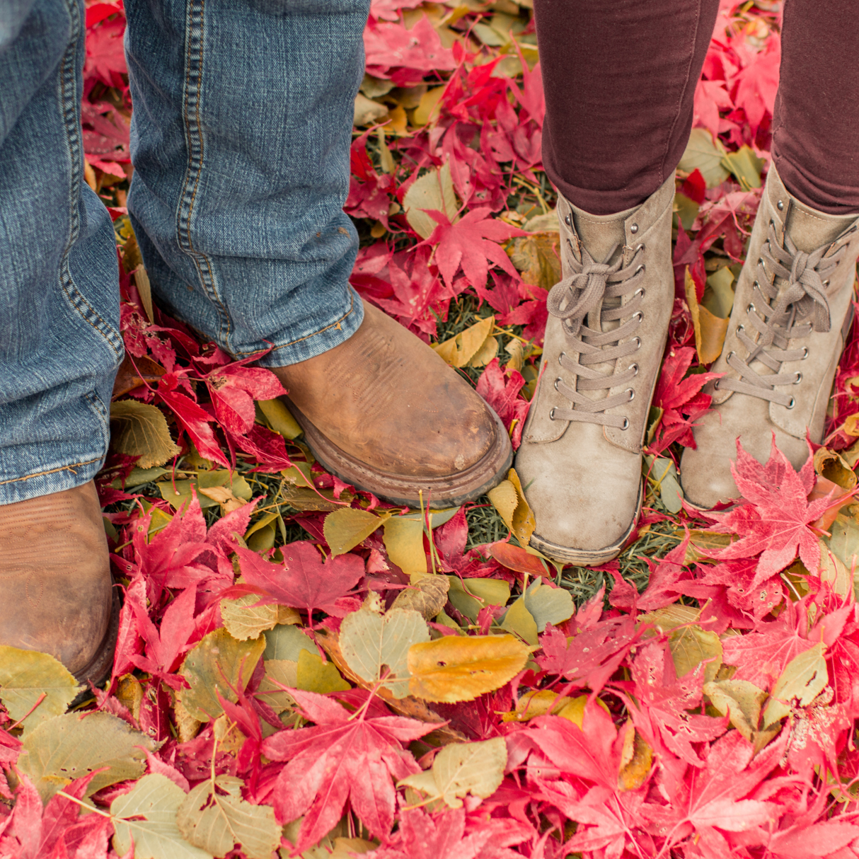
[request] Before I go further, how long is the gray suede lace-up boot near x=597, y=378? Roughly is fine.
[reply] At its longest, the gray suede lace-up boot near x=597, y=378 measures roughly 11 inches.
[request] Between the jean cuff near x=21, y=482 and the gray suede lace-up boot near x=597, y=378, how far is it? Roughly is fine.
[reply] Between the gray suede lace-up boot near x=597, y=378 and the jean cuff near x=21, y=482, the distance is 15 inches.
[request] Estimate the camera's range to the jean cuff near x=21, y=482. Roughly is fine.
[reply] From the viewpoint of this photo, the jean cuff near x=21, y=482 is 24 inches away.
